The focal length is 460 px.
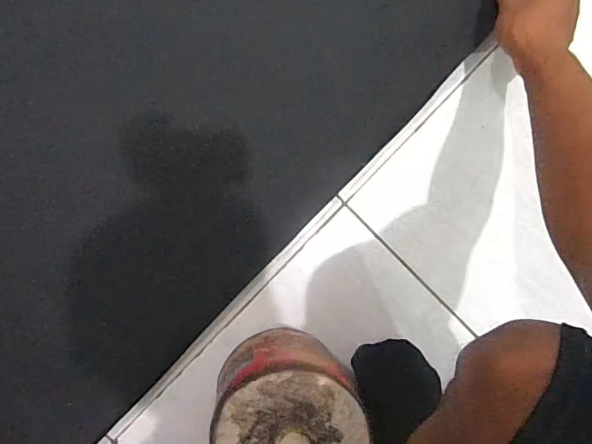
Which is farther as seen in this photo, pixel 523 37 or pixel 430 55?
pixel 430 55

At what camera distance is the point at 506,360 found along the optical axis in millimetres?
232

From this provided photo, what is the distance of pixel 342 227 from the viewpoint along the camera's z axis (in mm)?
552

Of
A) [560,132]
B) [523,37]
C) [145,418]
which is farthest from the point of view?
[145,418]

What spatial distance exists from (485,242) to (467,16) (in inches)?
10.36

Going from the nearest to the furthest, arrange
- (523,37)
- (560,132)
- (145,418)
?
1. (560,132)
2. (523,37)
3. (145,418)

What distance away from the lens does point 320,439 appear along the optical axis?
0.40m

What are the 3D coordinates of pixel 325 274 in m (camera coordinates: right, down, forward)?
(0.037, 0.065, 0.554)

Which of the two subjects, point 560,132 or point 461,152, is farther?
point 461,152

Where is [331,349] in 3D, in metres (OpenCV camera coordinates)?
(0.045, 0.158, 0.553)

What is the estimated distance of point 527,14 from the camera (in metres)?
0.45

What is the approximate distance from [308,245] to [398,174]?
0.14m

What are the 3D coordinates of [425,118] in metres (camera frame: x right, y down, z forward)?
(0.154, -0.121, 0.546)

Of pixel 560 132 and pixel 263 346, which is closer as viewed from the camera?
pixel 560 132

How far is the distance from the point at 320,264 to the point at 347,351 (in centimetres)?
11.4

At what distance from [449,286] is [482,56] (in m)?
0.28

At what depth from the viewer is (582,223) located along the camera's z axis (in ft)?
1.06

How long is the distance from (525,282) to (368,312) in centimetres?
20.8

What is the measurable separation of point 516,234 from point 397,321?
0.617 feet

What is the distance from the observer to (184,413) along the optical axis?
54.6cm

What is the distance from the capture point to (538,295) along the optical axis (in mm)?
569

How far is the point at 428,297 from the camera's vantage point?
564 millimetres

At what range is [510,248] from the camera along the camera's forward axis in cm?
57.4
